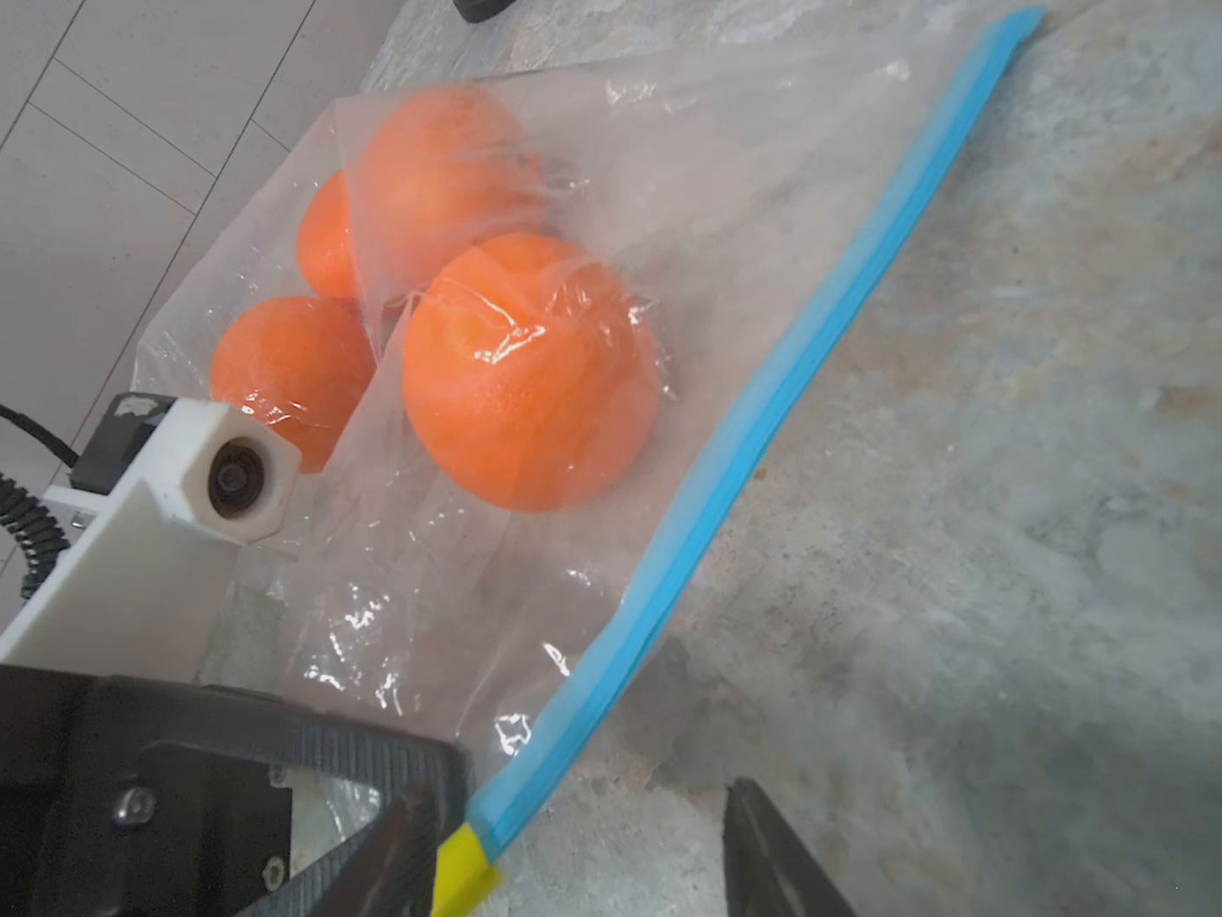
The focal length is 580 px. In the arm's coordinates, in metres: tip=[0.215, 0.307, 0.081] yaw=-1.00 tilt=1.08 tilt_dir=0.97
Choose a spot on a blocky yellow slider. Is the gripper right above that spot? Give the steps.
Blocky yellow slider: at (466, 878)
Going straight down, the gripper lands at: (750, 802)
Error right in the image: about -0.021 m
Error up in the image: about -0.011 m
Image right, in the arm's axes = (cos(yaw), sin(yaw)) = (cos(-1.00), sin(-1.00)) = (0.540, -0.841)
Image up, in the arm's axes = (-sin(yaw), cos(yaw)) = (0.841, 0.540)
Move = error right * image right + error up * image up = -0.021 * (0.540, -0.841) + (-0.011) * (0.841, 0.540) = (-0.021, 0.012) m
Target = tip + move = (0.215, 0.307) + (-0.021, 0.012) = (0.194, 0.319) m
Distance to move = sqrt((-0.021)^2 + 0.012^2) = 0.024 m
Lined up (within 0.02 m)? 0.024 >= 0.02, so no
